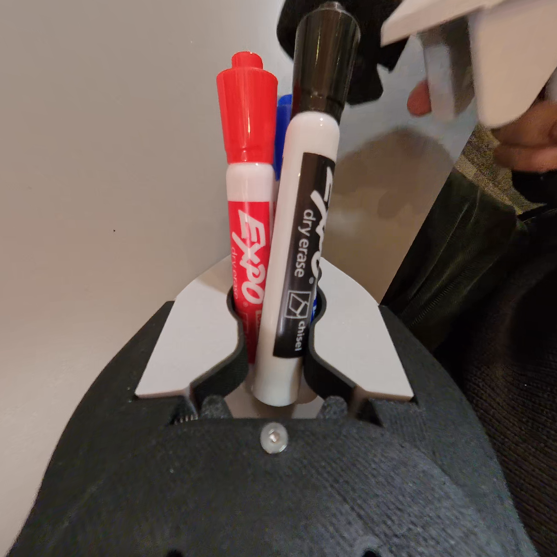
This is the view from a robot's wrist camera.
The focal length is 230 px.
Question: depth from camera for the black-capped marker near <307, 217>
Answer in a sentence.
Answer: Seen from the camera, the black-capped marker near <307, 217> lies at a depth of 0.071 metres.

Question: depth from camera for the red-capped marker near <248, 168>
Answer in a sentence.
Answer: Seen from the camera, the red-capped marker near <248, 168> lies at a depth of 0.073 metres.

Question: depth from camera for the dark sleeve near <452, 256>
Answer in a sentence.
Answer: Seen from the camera, the dark sleeve near <452, 256> lies at a depth of 0.259 metres.

